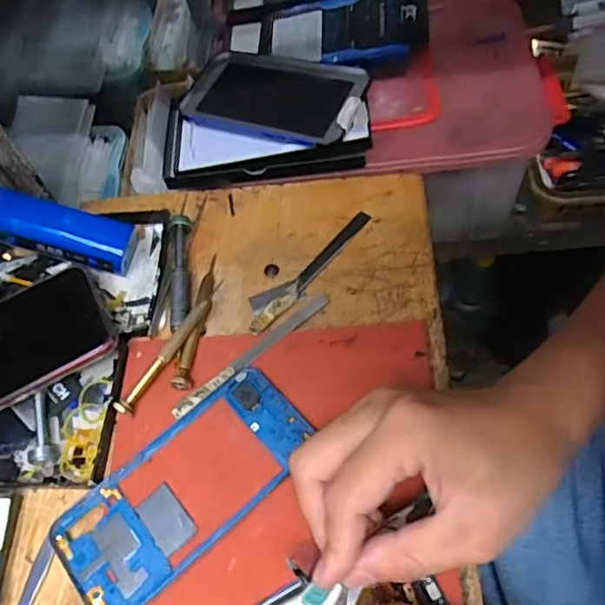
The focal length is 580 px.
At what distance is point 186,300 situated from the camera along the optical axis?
407 mm

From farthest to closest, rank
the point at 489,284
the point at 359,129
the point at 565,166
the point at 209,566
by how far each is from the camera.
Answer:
the point at 489,284 > the point at 565,166 > the point at 359,129 > the point at 209,566

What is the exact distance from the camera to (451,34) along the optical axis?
0.554m

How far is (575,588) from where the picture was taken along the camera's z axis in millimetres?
439

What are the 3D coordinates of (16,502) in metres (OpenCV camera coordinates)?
(-0.178, 0.125, 0.363)

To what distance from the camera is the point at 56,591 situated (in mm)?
335

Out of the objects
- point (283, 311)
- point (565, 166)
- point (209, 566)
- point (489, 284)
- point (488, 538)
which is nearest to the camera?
point (488, 538)

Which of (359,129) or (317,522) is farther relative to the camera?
(359,129)

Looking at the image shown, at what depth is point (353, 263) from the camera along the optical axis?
0.421 meters

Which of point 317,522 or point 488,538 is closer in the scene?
point 488,538

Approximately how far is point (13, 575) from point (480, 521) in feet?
0.890

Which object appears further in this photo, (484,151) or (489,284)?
(489,284)

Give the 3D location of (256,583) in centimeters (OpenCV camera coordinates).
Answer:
(-2.5, 15.4, 32.0)

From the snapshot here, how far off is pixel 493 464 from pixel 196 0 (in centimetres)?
59.1

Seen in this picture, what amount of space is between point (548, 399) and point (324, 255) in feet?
0.649

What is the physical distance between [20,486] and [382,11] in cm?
48.6

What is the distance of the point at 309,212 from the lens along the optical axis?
1.475 ft

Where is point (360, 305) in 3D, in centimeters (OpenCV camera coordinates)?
(4.0, 0.2, 40.5)

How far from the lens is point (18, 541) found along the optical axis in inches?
13.90

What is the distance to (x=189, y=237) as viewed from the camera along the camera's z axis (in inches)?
17.48

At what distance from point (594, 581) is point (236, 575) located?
284mm

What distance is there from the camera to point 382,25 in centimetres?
53.8

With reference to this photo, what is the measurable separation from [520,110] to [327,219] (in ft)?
0.711
